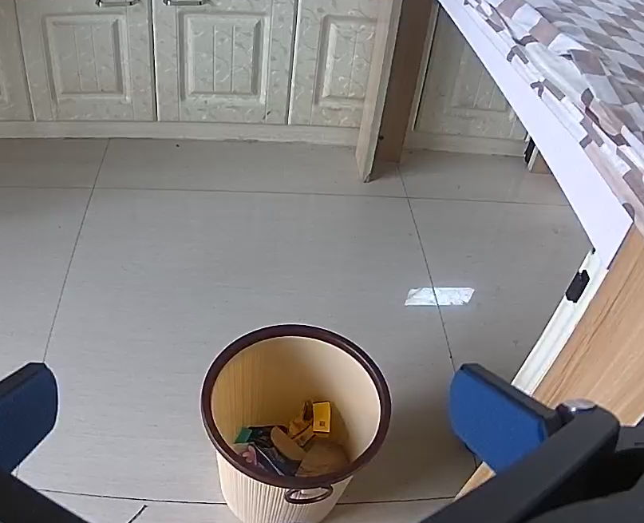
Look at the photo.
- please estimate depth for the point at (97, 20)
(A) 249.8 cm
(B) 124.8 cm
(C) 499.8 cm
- (B) 124.8 cm
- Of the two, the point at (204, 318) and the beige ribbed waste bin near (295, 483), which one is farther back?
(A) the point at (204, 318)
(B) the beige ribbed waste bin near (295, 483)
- (A) the point at (204, 318)
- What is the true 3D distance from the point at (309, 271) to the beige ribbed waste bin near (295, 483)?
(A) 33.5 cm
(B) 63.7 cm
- (B) 63.7 cm
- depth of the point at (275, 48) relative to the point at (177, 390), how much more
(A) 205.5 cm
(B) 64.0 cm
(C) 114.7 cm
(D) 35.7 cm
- (D) 35.7 cm
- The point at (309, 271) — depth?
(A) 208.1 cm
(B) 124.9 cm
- (B) 124.9 cm
